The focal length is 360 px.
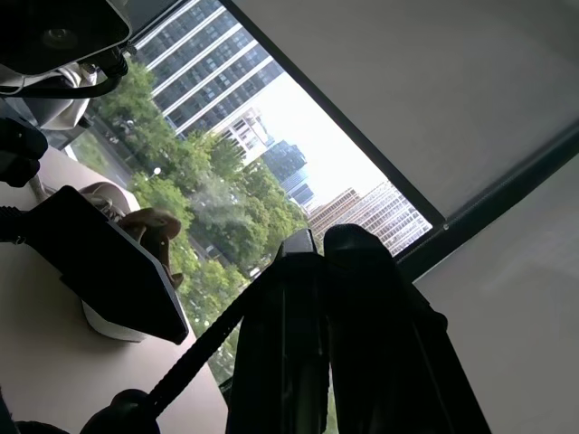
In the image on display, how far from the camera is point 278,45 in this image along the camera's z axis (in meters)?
0.817

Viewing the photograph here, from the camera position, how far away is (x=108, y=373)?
38.4cm

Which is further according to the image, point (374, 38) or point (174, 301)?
point (374, 38)

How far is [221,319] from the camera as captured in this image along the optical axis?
8.4 cm

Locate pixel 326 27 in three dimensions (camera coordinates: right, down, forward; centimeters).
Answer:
(9.2, -42.7, 79.7)

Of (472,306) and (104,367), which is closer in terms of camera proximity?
(104,367)

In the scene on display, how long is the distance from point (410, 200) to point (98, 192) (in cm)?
53.7

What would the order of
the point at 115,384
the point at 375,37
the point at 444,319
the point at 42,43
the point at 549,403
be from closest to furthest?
the point at 444,319, the point at 42,43, the point at 115,384, the point at 549,403, the point at 375,37

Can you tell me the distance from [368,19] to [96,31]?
78.3 centimetres

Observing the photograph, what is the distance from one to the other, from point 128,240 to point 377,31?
79.5 cm

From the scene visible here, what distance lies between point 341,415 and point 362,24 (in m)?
0.860

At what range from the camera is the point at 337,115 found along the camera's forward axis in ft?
2.466

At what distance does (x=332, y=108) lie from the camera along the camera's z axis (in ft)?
2.485

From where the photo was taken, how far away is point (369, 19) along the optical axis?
776 mm

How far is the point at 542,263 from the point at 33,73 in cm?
69.1

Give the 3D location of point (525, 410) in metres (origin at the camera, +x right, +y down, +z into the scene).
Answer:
(0.353, 0.282, 0.527)

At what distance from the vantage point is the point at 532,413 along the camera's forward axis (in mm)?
525

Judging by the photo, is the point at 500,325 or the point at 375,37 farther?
the point at 375,37

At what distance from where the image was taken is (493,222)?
63.1 centimetres

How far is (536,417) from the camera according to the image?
52.3cm

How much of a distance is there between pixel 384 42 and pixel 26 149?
0.775 metres

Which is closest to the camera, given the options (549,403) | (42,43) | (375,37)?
(42,43)

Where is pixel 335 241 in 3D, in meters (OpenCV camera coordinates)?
(0.012, 0.005, 0.083)
